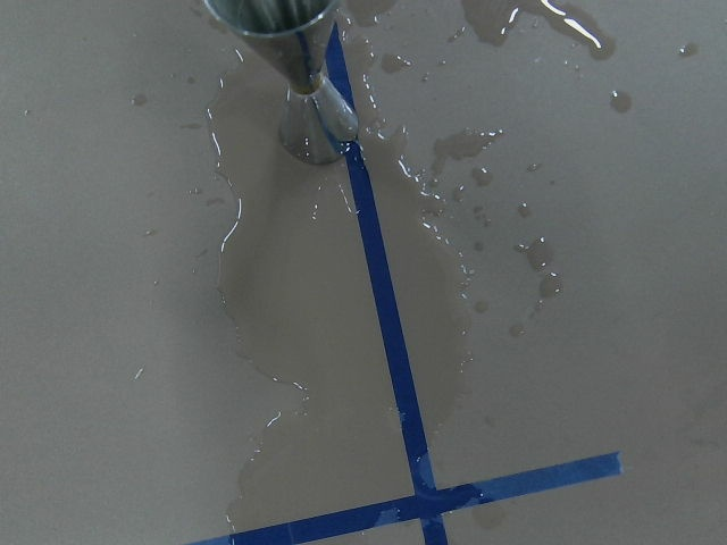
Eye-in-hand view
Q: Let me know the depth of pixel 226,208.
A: around 276 mm
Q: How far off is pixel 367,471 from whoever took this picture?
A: around 254 mm
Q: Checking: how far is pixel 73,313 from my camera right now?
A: around 271 mm
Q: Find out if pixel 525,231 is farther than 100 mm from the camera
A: yes
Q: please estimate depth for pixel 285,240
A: around 273 mm
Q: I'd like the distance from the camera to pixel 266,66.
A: around 288 mm
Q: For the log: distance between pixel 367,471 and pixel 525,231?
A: around 143 mm
